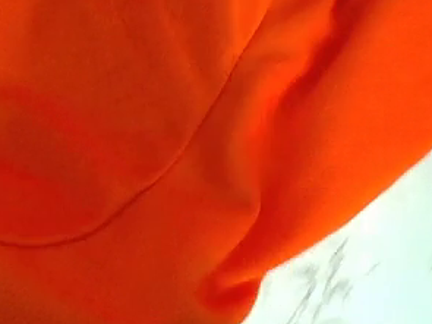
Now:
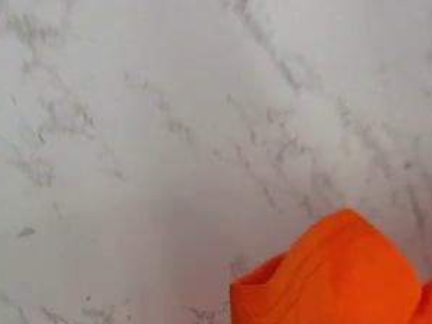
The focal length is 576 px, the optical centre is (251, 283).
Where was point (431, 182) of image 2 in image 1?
out of view
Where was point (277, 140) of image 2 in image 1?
out of view
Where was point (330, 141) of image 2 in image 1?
out of view
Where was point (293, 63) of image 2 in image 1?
out of view
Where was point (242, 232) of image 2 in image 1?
out of view
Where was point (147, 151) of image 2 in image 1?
out of view
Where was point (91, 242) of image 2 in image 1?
out of view
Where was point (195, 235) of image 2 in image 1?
out of view
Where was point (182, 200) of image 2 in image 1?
out of view
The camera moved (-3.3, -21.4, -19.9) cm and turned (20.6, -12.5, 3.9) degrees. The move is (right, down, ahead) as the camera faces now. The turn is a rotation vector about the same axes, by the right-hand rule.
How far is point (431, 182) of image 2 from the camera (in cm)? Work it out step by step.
In image 1: out of view, so can't triangulate
Estimated depth ≈ 46.7 cm
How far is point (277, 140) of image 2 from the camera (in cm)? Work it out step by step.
In image 1: out of view, so can't triangulate
Estimated depth ≈ 44.1 cm
